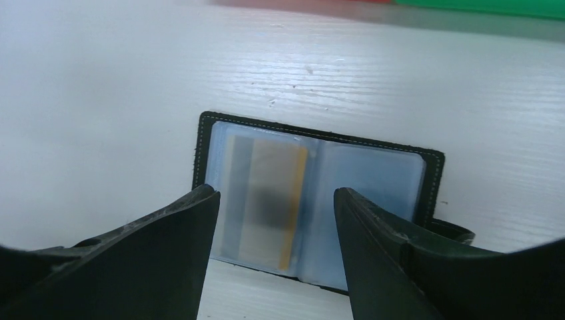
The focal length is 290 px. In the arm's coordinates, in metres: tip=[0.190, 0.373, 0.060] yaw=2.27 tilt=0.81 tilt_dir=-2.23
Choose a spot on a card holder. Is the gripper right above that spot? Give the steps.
Card holder: pixel (277, 166)
Where the gripper would land: (289, 181)
Offset right in the image ≈ -0.009 m
Offset up in the image ≈ 0.010 m
Image right, in the arm's axes = (cos(yaw), sin(yaw)) = (cos(2.27), sin(2.27)) = (-0.644, 0.765)
Image up, in the arm's axes = (-sin(yaw), cos(yaw)) = (-0.765, -0.644)
Move = offset right · image right + offset up · image up = -0.009 · (-0.644, 0.765) + 0.010 · (-0.765, -0.644) = (-0.002, -0.013) m
Goal = tip + move = (0.190, 0.373) + (-0.002, -0.013) = (0.188, 0.360) m
Distance to move = √((-0.002)² + (-0.013)²) = 0.013 m
Lined up (within 0.02 m)? 0.013 < 0.02, so yes
